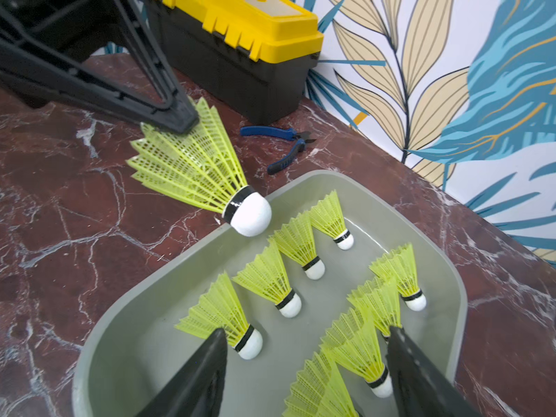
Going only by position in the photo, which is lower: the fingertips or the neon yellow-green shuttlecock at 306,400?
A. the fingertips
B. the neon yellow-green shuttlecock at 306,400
B. the neon yellow-green shuttlecock at 306,400
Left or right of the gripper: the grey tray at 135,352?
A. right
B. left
B. left
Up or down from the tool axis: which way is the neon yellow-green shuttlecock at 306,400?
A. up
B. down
B. down
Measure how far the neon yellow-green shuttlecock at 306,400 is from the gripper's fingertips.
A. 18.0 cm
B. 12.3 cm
A. 18.0 cm
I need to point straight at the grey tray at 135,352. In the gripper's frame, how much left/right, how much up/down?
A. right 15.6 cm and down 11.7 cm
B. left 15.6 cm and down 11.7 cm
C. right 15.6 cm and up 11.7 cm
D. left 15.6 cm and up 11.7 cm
B. left 15.6 cm and down 11.7 cm
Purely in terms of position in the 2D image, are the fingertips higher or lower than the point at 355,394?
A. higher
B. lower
A. higher
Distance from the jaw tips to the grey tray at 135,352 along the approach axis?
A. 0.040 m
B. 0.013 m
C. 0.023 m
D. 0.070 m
D. 0.070 m
